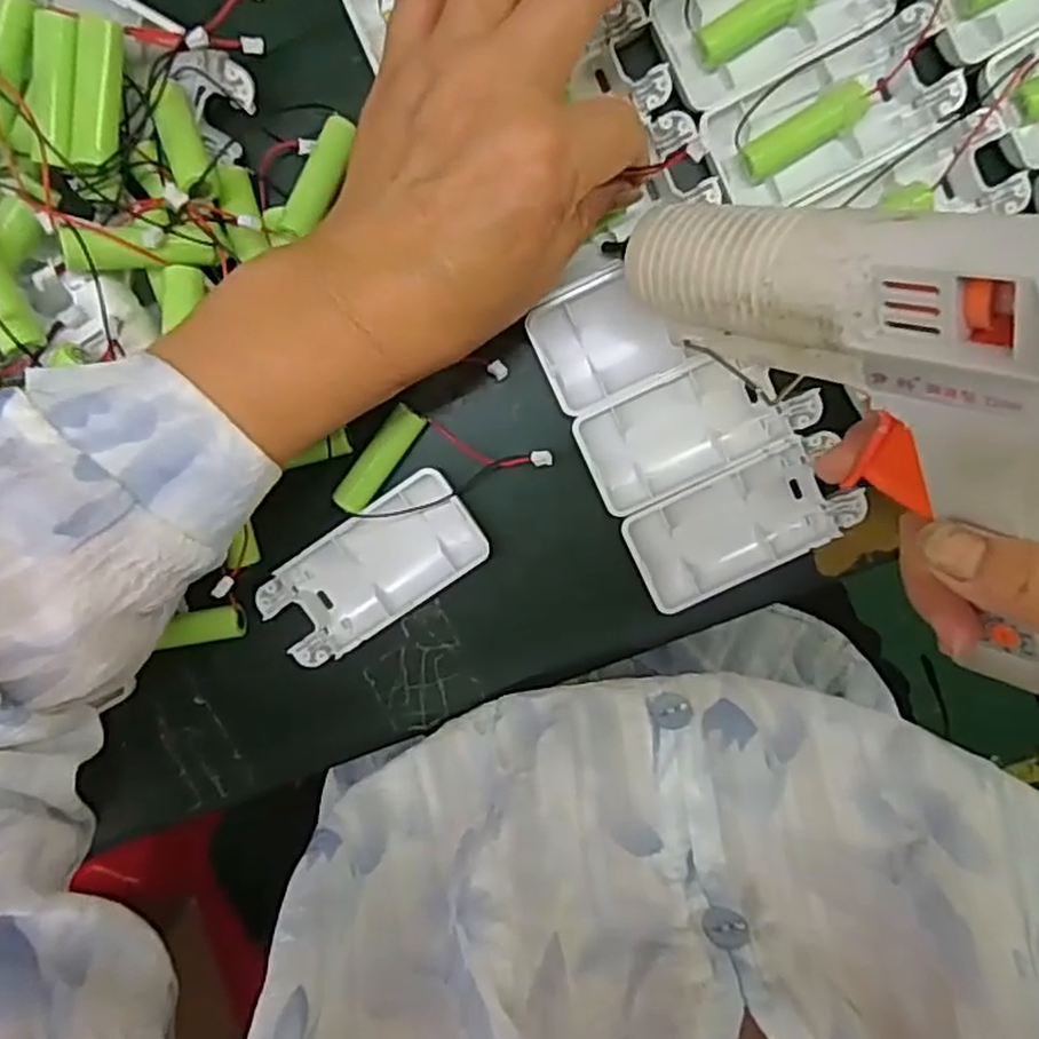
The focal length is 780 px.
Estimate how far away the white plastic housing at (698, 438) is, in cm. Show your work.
Opposite edges: (601, 499), (816, 391)
Physical size ≈ 9.9 cm
Size in pixels = √((816 - 601)² + (499 - 391)²) = 241 px
Depth = focal length · physical size / size in pixels = 780 · 9.9 / 241 = 32.0 cm
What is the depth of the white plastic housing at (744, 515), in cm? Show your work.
Opposite edges: (650, 596), (863, 490)
Physical size ≈ 10.0 cm
Size in pixels = √((863 - 650)² + (596 - 490)²) = 238 px
Depth = focal length · physical size / size in pixels = 780 · 10.0 / 238 = 32.8 cm
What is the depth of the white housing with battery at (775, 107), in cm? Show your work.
Opposite edges: (726, 197), (958, 72)
Physical size ≈ 10.1 cm
Size in pixels = √((958 - 726)² + (197 - 72)²) = 264 px
Depth = focal length · physical size / size in pixels = 780 · 10.1 / 264 = 29.8 cm
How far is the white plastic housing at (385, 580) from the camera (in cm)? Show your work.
Opposite edges: (263, 620), (453, 491)
Physical size ≈ 9.8 cm
Size in pixels = √((453 - 263)² + (620 - 491)²) = 230 px
Depth = focal length · physical size / size in pixels = 780 · 9.8 / 230 = 33.2 cm
